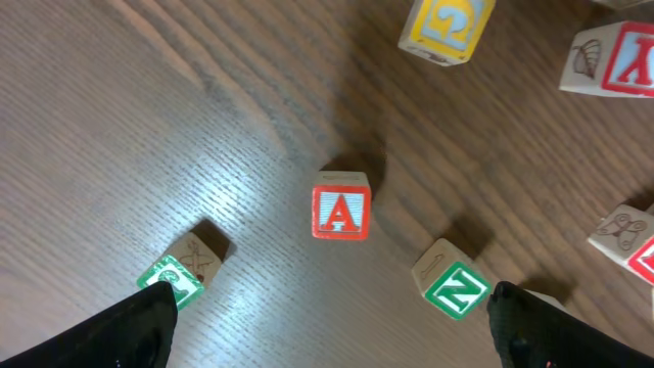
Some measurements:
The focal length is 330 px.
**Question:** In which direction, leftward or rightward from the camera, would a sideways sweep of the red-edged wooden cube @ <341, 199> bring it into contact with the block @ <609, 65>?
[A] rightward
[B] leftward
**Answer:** A

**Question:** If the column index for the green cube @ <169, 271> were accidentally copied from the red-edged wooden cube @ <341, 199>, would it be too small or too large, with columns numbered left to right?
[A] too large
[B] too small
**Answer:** A

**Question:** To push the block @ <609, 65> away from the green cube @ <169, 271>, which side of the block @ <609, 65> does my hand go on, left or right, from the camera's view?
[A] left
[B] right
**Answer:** A

